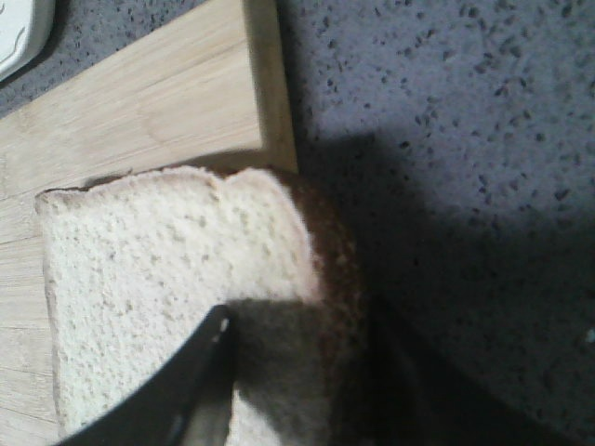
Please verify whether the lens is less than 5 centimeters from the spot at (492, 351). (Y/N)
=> N
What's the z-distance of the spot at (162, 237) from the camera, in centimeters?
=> 14 centimeters
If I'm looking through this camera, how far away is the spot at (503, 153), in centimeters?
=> 12 centimeters
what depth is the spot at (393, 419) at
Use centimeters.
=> 9 centimeters
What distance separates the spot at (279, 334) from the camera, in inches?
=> 4 inches
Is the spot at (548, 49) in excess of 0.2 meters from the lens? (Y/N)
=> N
